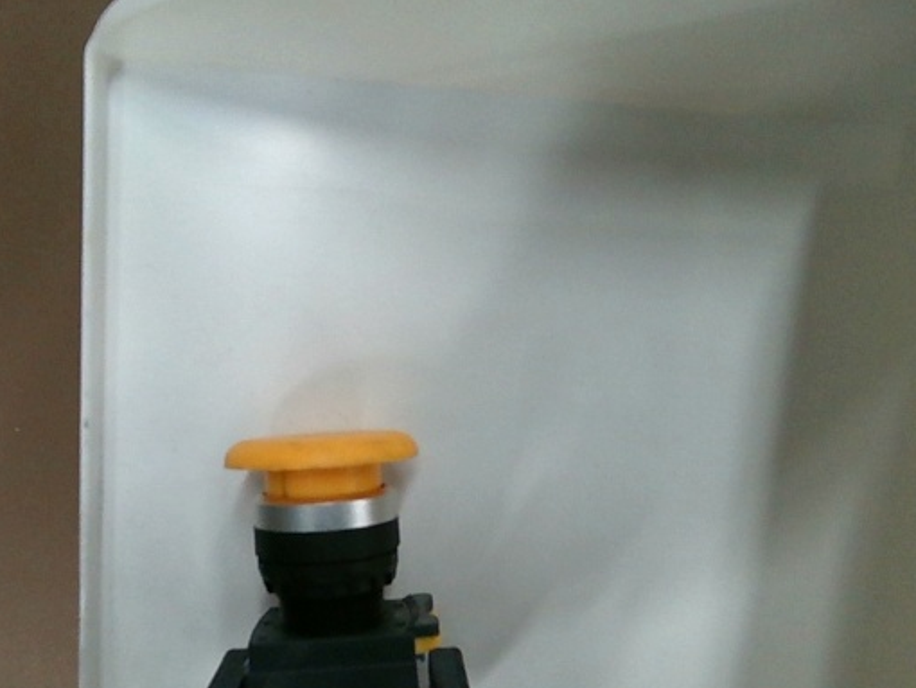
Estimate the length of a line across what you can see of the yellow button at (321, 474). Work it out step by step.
Actual span ≈ 1.3 cm
Endpoints: (320, 433), (323, 499)
Apparent span = √((323 − 320)² + (499 − 433)²) = 66 px
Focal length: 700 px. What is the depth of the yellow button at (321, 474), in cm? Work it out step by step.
Distance from the camera = focal length × actual span ÷ apparent span = 700 × 1.3 ÷ 66 = 13.8 cm
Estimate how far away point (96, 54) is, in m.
0.139
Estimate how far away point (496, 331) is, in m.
0.160
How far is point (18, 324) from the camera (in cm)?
36.3
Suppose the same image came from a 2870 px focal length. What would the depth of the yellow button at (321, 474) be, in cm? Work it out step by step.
Distance from the camera = focal length × actual span ÷ apparent span = 2870 × 1.3 ÷ 66 = 56.5 cm
